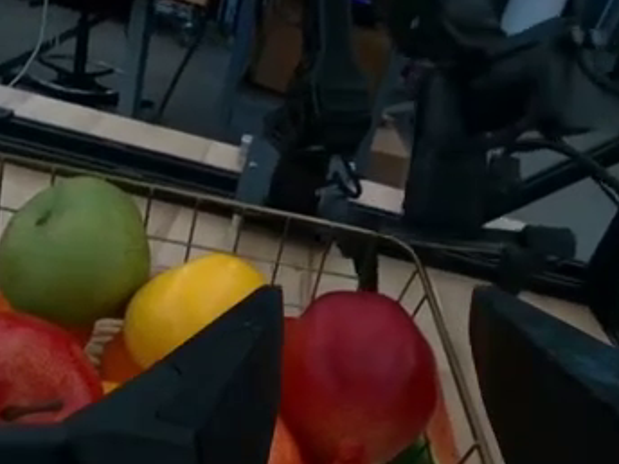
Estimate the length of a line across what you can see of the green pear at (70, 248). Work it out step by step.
Real span: about 7.2 cm
Opposite edges: (6, 226), (147, 275)
Apparent span = sqrt((147 - 6)^2 + (275 - 226)^2) = 149 px
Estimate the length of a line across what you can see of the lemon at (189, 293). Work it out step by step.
Real span: about 6.7 cm
Opposite edges: (126, 340), (238, 259)
Apparent span = sqrt((238 - 126)^2 + (340 - 259)^2) = 138 px
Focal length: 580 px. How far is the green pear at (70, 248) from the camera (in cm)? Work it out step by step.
Depth = focal length * real span / apparent span = 580 * 7.2 / 149 = 28.0 cm
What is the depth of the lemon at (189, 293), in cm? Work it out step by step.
Depth = focal length * real span / apparent span = 580 * 6.7 / 138 = 28.2 cm
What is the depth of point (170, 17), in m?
3.61
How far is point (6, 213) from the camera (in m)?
0.51
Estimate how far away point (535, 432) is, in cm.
8.0
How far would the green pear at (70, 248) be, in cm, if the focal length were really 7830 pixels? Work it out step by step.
Depth = focal length * real span / apparent span = 7830 * 7.2 / 149 = 378.4 cm
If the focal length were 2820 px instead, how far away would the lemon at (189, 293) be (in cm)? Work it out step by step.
Depth = focal length * real span / apparent span = 2820 * 6.7 / 138 = 136.9 cm
